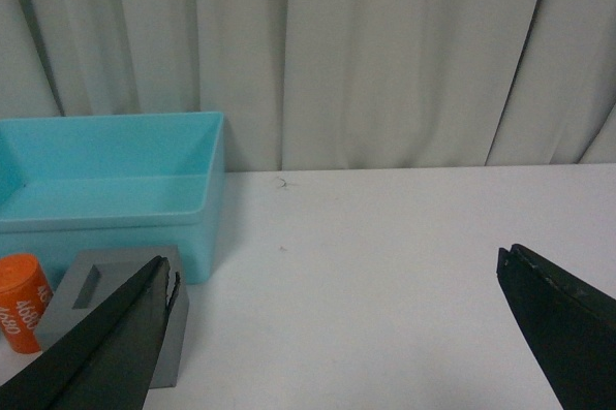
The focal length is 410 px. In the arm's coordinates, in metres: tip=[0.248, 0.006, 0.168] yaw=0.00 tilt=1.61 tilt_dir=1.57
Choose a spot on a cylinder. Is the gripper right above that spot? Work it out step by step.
Cylinder: at (12, 303)
Going straight down, the gripper lands: below the picture
Gap right in the picture ≈ -0.236 m
Gap up in the picture ≈ 0.164 m
Picture right, in the arm's axes = (cos(yaw), sin(yaw)) = (cos(0.00), sin(0.00)) = (1.000, 0.000)
Picture up, in the arm's axes = (-sin(yaw), cos(yaw)) = (0.000, 1.000)
Move = gap right * picture right + gap up * picture up = -0.236 * (1.000, 0.000) + 0.164 * (0.000, 1.000) = (-0.236, 0.164) m
New position = tip + move = (0.248, 0.006) + (-0.236, 0.164) = (0.012, 0.170) m
Distance to move = sqrt((-0.236)^2 + 0.164^2) = 0.287 m
Lined up (within 0.02 m)? 0.287 >= 0.02, so no
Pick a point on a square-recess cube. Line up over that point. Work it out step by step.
Square-recess cube: at (95, 290)
Going straight down, the gripper lands: below the picture
Gap right in the picture ≈ -0.173 m
Gap up in the picture ≈ 0.178 m
Picture right, in the arm's axes = (cos(yaw), sin(yaw)) = (cos(0.00), sin(0.00)) = (1.000, 0.000)
Picture up, in the arm's axes = (-sin(yaw), cos(yaw)) = (0.000, 1.000)
Move = gap right * picture right + gap up * picture up = -0.173 * (1.000, 0.000) + 0.178 * (0.000, 1.000) = (-0.173, 0.178) m
New position = tip + move = (0.248, 0.006) + (-0.173, 0.178) = (0.075, 0.184) m
Distance to move = sqrt((-0.173)^2 + 0.178^2) = 0.248 m
Lined up already (within 0.02 m)? 0.248 >= 0.02, so no
